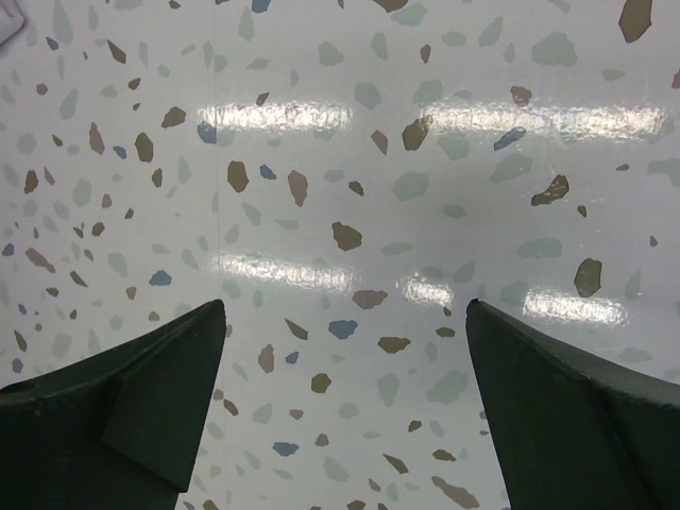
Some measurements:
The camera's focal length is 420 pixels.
The surface at 565,213 — depth?
a. 32.6 cm
b. 20.5 cm
-> b.
How far is the surface at 607,337 from me, looking through this camera?
a. 57.1 cm
b. 21.1 cm
c. 34.7 cm
-> b.
which of the surface at 171,165 and the surface at 33,285 does the camera see from farther away
a. the surface at 33,285
b. the surface at 171,165
-> a.
Say the depth of the surface at 262,347.
a. 9.2 cm
b. 19.1 cm
c. 27.6 cm
d. 13.3 cm
-> c.
At what distance from the camera does the surface at 123,287 appear?
a. 16.6 cm
b. 30.2 cm
-> b.
the camera and the surface at 540,17 more than 8 cm apart?
a. No
b. Yes
-> b.
